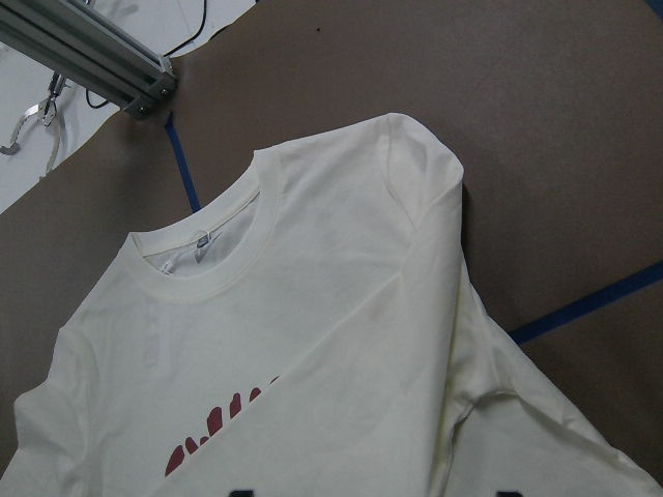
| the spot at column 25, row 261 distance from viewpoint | 58 cm |
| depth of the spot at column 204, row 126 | 49 cm |
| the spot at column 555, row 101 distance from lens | 34 cm |
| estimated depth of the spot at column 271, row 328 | 41 cm |
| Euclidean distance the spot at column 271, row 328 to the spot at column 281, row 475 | 12 cm |
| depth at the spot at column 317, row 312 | 39 cm |
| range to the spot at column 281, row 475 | 38 cm |
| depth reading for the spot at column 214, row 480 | 40 cm |
